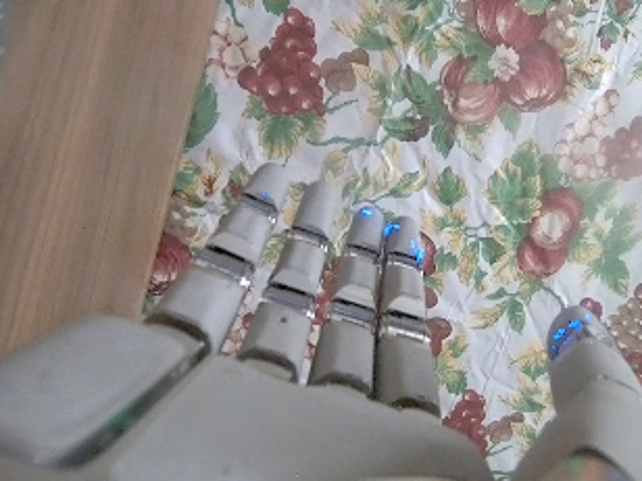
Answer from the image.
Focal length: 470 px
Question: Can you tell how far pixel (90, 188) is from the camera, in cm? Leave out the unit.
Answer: 34.2

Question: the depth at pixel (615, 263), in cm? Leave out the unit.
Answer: 47.6

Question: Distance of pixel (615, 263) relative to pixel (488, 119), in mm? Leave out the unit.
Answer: 212

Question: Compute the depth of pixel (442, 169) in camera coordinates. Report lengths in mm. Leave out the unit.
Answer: 476

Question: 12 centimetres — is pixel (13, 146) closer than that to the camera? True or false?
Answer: False.

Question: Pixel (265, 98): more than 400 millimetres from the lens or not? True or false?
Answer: True.

